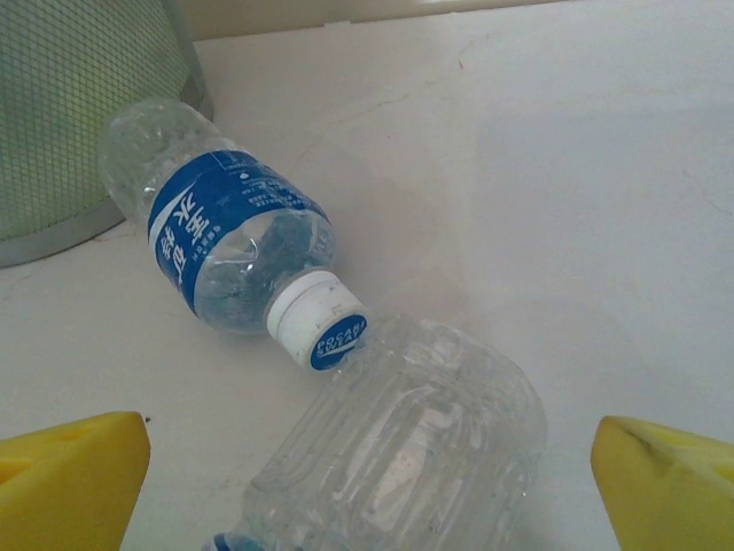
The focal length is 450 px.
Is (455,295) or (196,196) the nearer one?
(196,196)

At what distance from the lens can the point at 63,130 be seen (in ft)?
0.690

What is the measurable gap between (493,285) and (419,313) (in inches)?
1.37

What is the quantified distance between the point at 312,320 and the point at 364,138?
0.160 m

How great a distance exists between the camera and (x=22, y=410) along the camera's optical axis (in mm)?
190

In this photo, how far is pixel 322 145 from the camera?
27.1 cm

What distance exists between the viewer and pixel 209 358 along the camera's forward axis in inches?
7.56

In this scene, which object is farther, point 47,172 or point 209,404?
point 47,172

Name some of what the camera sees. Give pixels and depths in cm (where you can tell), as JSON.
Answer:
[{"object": "blue-labelled bottle", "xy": [234, 247], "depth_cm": 15.3}, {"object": "clear bottle", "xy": [401, 449]}, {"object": "bin", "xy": [82, 116], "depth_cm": 21.4}]

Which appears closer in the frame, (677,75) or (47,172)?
(47,172)

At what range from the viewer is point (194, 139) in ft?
0.623

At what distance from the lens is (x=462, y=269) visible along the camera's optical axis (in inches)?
7.91

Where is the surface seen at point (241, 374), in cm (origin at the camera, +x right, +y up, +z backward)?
(-5.1, -4.1, -18.5)

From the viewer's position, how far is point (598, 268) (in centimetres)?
19.1

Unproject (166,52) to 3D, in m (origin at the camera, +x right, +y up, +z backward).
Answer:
(-0.116, 0.131, -0.262)

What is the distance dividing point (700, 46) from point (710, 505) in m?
0.317

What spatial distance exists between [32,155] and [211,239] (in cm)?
12.4

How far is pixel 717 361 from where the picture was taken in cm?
16.1
